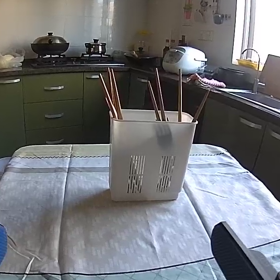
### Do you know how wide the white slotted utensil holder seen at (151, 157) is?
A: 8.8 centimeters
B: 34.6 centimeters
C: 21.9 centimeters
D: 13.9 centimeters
D

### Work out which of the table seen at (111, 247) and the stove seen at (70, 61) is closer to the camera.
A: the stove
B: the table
B

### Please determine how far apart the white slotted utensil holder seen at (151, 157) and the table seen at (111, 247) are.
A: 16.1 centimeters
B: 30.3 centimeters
A

